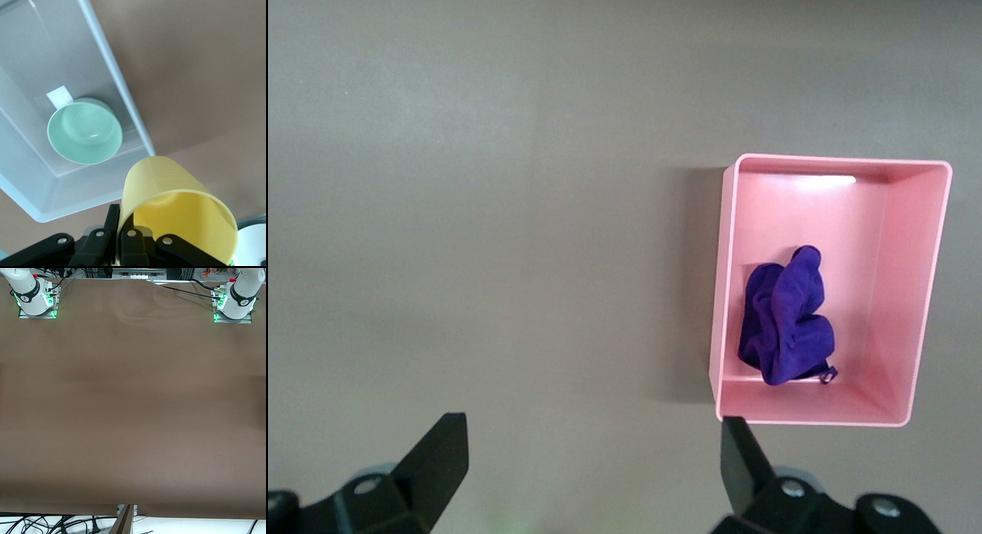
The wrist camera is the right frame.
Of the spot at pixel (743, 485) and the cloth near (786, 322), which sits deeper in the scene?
the cloth near (786, 322)
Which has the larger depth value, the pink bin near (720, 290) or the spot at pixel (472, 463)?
the spot at pixel (472, 463)
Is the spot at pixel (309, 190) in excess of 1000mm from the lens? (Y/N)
N
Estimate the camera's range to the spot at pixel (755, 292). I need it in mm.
585mm
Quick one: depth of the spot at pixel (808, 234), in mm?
584mm
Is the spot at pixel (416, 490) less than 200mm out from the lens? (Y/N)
Y
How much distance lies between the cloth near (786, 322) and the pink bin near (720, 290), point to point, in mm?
90mm
